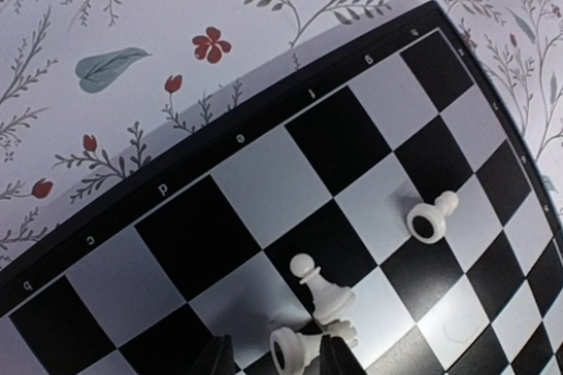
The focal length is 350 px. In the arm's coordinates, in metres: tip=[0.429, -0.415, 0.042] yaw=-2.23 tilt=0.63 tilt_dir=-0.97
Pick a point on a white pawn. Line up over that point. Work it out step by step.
White pawn: at (333, 297)
Where the gripper would land: (269, 337)
Gap right in the image ≈ 0.020 m
Gap up in the image ≈ 0.014 m
Image right, in the arm's axes = (cos(yaw), sin(yaw)) = (cos(-2.23), sin(-2.23)) = (-0.612, -0.790)
Image up, in the arm's axes = (-sin(yaw), cos(yaw)) = (0.790, -0.612)
Move = gap right × image right + gap up × image up = 0.020 × (-0.612, -0.790) + 0.014 × (0.790, -0.612) = (-0.001, -0.024) m
Goal = tip + move = (0.429, -0.415) + (-0.001, -0.024) = (0.428, -0.439) m
Distance to move = √((-0.001)² + (-0.024)²) = 0.024 m
Lined up before the move (within 0.02 m)? 0.024 ≥ 0.02, so no
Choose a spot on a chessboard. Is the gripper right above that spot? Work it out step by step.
Chessboard: at (88, 333)
Where the gripper would land: (269, 337)
Gap right in the image ≈ -0.062 m
Gap up in the image ≈ -0.003 m
Image right, in the arm's axes = (cos(yaw), sin(yaw)) = (cos(-2.23), sin(-2.23)) = (-0.612, -0.790)
Image up, in the arm's axes = (-sin(yaw), cos(yaw)) = (0.790, -0.612)
Move = gap right × image right + gap up × image up = -0.062 × (-0.612, -0.790) + (-0.003) × (0.790, -0.612) = (0.036, 0.051) m
Goal = tip + move = (0.429, -0.415) + (0.036, 0.051) = (0.465, -0.364) m
Distance to move = √(0.036² + 0.051²) = 0.062 m
Lined up (within 0.02 m)? 0.062 ≥ 0.02, so no
